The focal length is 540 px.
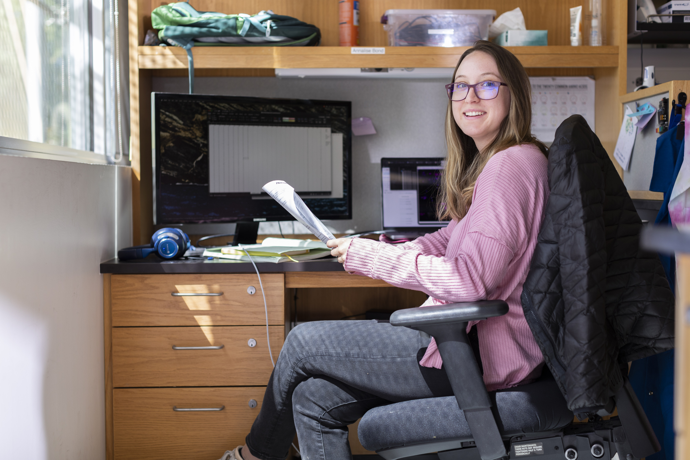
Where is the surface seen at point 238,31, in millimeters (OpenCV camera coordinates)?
(-350, -652, 1784)

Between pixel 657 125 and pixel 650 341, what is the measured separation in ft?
2.90

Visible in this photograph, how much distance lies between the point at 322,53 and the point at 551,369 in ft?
4.23

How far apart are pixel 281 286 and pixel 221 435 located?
47cm

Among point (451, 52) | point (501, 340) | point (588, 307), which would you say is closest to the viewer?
point (588, 307)

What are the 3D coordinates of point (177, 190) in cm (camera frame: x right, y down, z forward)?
(-55, -13, 178)

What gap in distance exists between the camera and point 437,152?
213 centimetres

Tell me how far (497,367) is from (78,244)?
1081mm

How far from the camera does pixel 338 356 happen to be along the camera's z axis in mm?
1109

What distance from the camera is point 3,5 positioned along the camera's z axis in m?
1.17

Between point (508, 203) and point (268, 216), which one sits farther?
point (268, 216)

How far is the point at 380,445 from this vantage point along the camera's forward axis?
0.97 m

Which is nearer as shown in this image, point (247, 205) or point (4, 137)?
point (4, 137)

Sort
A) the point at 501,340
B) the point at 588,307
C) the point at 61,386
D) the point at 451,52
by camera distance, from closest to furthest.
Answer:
the point at 588,307, the point at 501,340, the point at 61,386, the point at 451,52

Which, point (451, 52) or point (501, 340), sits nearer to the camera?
point (501, 340)

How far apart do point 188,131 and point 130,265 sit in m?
0.50

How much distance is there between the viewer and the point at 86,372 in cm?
145

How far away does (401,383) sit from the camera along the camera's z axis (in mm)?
1061

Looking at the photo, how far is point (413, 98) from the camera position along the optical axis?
2.11 m

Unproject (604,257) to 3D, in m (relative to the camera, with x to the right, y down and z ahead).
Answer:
(0.40, 0.04, 0.84)

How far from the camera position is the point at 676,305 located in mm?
939

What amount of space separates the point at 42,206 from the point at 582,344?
45.5 inches

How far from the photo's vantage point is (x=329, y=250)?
5.39ft
